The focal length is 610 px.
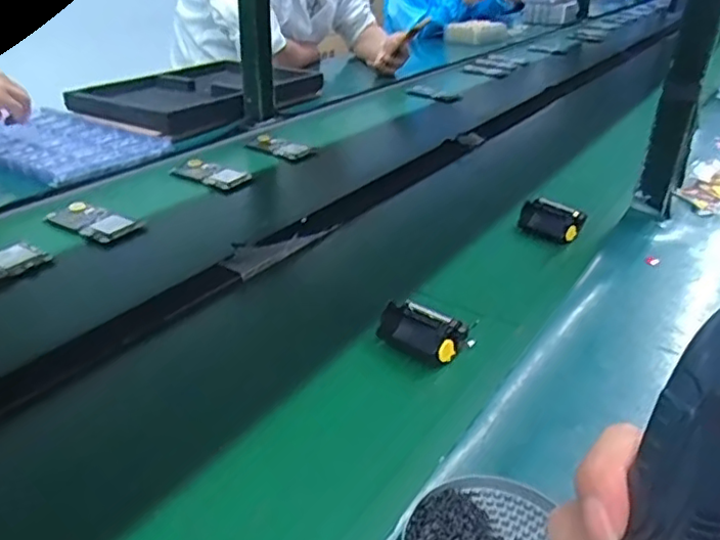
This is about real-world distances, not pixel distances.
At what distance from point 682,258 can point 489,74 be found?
1.053 metres

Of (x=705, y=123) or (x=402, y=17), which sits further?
(x=402, y=17)

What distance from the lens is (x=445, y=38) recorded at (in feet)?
7.094

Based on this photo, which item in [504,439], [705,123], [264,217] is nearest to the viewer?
[504,439]

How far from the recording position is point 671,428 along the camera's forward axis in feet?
0.610

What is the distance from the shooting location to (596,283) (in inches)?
26.44

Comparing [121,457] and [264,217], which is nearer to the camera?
[121,457]

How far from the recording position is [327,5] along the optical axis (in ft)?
5.380

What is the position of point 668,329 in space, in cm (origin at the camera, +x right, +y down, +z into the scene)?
(31.0, 6.0, 61.3)

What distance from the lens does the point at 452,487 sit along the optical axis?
15.85 inches

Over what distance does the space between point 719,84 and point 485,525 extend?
1461 mm

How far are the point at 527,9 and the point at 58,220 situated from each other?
2329mm

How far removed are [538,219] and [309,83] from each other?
0.728m

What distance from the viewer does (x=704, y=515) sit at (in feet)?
0.611

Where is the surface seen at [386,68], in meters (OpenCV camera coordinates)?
(0.066, -0.513, 1.548)

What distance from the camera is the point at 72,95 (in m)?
1.154

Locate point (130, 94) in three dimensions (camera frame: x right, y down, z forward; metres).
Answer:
(-0.458, -0.350, 1.216)

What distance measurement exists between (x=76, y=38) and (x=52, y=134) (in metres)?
1.004

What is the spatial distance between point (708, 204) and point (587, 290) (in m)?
0.340

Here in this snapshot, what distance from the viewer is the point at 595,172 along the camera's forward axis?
101.1 centimetres

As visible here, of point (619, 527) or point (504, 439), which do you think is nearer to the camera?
point (619, 527)

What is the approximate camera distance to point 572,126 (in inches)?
63.80

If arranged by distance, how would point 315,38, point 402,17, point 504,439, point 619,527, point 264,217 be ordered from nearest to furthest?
point 619,527, point 504,439, point 264,217, point 315,38, point 402,17
